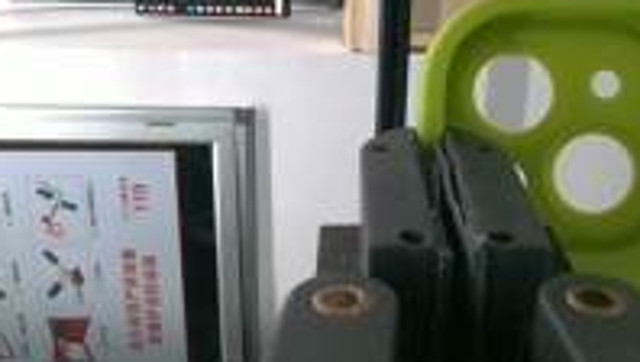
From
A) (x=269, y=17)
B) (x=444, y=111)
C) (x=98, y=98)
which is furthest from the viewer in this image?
(x=269, y=17)

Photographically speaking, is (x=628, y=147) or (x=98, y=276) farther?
(x=98, y=276)

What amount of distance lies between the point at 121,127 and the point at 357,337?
4.161 feet

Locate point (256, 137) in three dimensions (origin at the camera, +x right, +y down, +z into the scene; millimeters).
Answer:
(-114, -82, 1291)

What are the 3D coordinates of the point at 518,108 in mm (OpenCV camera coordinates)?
(368, -135, 1272)

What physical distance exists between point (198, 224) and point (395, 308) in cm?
129.2

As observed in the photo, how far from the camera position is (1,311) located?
1402 millimetres

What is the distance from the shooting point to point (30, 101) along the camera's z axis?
127.2 centimetres

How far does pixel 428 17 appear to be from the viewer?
1.257 metres

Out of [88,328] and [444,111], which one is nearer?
[444,111]

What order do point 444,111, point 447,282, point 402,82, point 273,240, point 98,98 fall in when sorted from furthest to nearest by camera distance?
point 273,240, point 98,98, point 402,82, point 444,111, point 447,282

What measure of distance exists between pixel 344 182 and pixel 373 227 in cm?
123.7

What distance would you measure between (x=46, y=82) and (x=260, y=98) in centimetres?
37.8

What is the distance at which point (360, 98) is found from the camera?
4.139 ft

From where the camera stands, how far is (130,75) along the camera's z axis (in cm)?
125.9

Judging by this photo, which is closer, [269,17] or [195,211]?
[195,211]

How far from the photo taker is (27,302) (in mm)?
1394

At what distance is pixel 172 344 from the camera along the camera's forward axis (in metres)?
1.419

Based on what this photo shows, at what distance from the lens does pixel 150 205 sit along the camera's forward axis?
4.349ft

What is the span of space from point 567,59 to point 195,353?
55.33 inches

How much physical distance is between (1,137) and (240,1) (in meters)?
0.629

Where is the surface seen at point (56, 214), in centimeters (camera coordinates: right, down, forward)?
(-48.8, 6.1, 133.3)

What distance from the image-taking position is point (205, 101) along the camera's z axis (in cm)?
127.2
